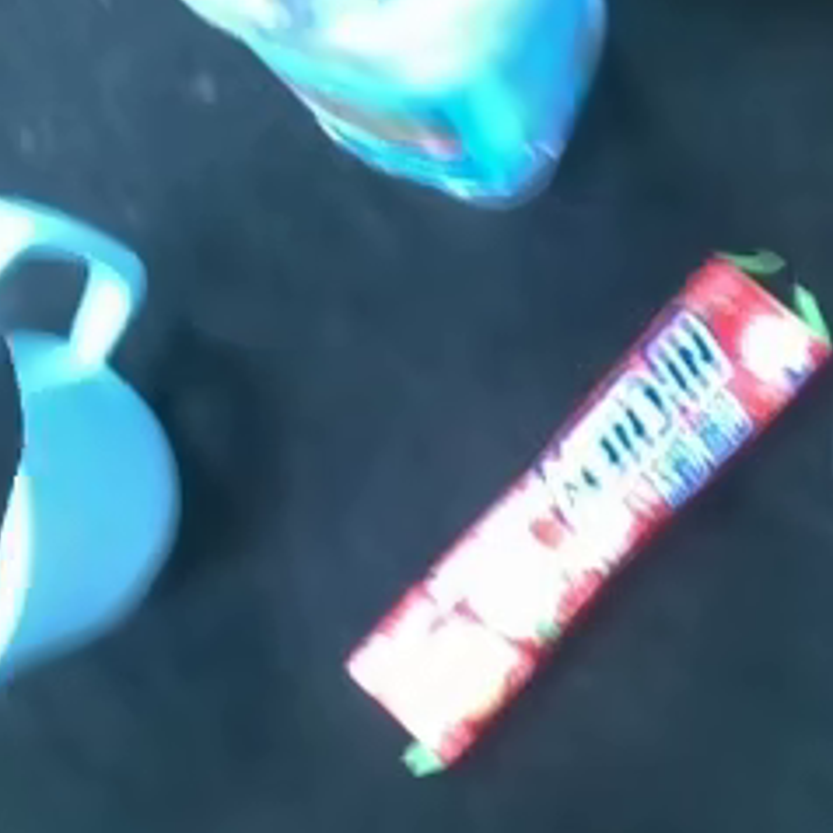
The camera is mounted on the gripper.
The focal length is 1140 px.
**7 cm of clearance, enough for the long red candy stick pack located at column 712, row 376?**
Yes.

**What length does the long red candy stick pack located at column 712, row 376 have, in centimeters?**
Probably 12.5 cm.

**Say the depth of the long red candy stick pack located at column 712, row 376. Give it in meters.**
Maybe 0.243 m.

